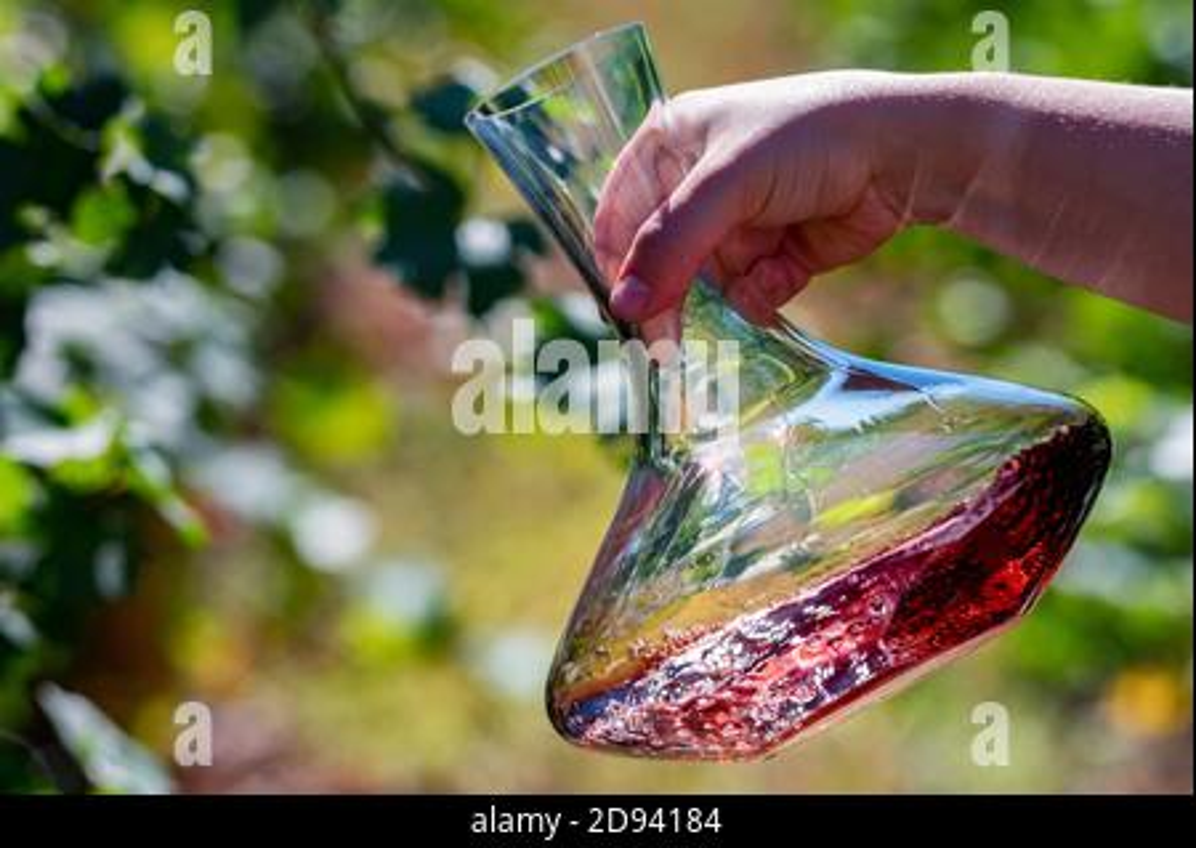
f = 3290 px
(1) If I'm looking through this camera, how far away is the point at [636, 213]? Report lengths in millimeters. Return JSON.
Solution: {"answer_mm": 1159}
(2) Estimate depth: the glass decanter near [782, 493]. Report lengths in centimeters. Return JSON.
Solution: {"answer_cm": 114.2}
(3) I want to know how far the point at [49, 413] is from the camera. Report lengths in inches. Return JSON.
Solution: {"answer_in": 63.7}
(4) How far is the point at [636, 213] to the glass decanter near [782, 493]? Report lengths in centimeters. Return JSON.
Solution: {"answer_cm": 11.2}
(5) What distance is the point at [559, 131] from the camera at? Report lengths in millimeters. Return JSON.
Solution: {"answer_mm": 1172}
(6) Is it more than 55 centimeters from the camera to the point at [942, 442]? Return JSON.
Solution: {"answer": true}
